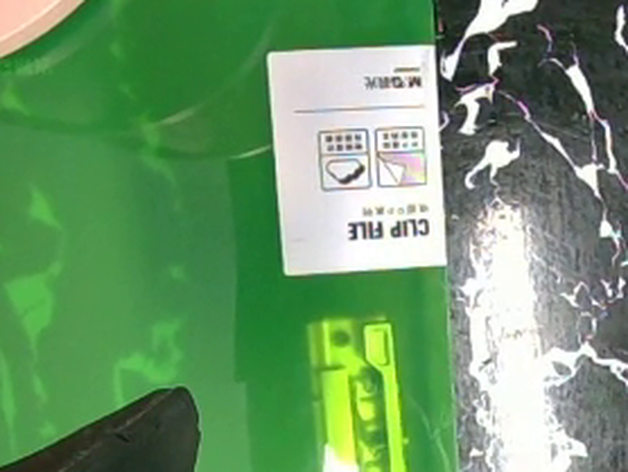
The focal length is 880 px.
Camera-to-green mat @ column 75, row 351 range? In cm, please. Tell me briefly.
Somewhere near 29.0 centimetres.
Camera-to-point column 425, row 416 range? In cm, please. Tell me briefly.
Somewhere near 28.9 centimetres.
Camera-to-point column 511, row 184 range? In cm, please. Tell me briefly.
Somewhere near 30.2 centimetres.
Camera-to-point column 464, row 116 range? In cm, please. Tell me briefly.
Somewhere near 30.0 centimetres.
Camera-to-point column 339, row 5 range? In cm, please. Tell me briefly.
Somewhere near 28.6 centimetres.
